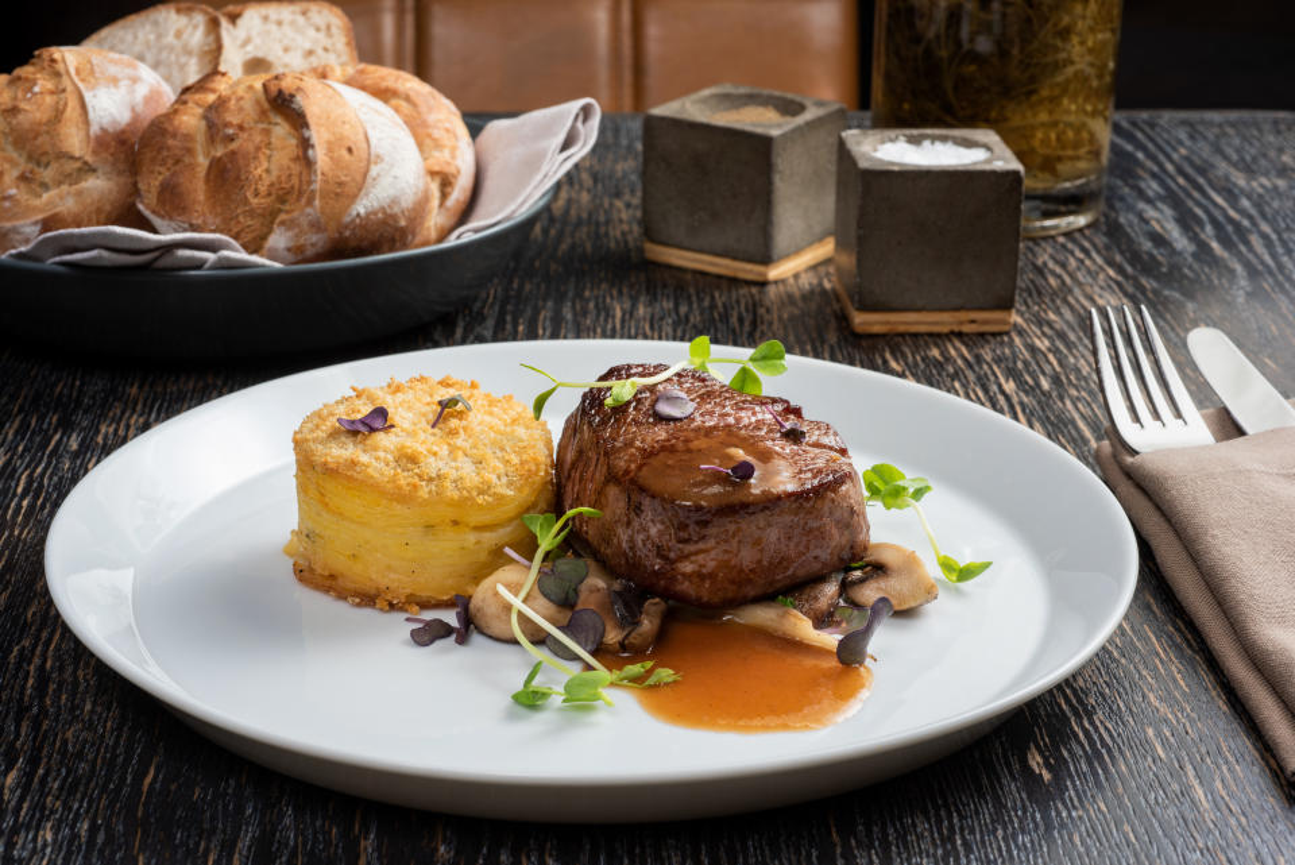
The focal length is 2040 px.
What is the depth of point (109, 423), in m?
0.667
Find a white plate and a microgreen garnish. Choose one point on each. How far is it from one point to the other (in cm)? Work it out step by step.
White plate: pixel (451, 706), depth ≈ 50.5 cm
Microgreen garnish: pixel (695, 360), depth ≈ 59.3 cm
Difference in the image plane ≈ 10.9 cm
Depth difference = 59.3 - 50.5 = 8.8 cm
Total distance = sqrt(difference in the image plane^2 + depth difference^2) = sqrt(10.9^2 + 8.8^2) = 14.0 cm
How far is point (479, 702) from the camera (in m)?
0.506
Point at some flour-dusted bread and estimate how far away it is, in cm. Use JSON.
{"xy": [282, 168], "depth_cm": 67.9}
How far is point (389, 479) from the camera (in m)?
0.546
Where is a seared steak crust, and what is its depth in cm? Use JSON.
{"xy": [706, 505], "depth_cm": 52.4}
